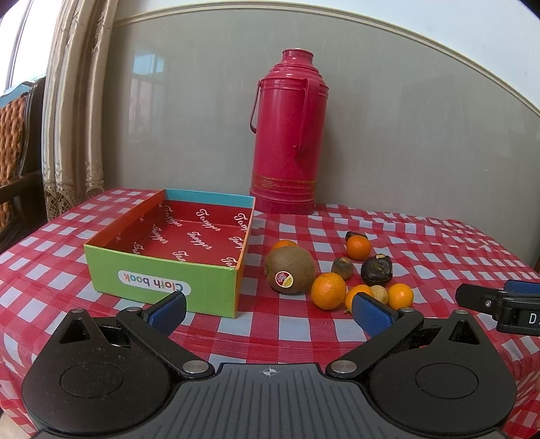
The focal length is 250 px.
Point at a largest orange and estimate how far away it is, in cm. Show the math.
Pixel: (328, 291)
Endpoints: (328, 272), (328, 310)
Size in the image = 310 - 272 = 38 px
Physical size: about 4.0 cm
Depth = focal length * physical size / size in the image = 250 * 4.0 / 38 = 26.3 cm
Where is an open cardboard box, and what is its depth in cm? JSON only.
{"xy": [162, 270], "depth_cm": 21.1}
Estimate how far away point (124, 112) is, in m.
0.583
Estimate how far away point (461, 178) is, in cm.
61.8
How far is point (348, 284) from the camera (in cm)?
31.2
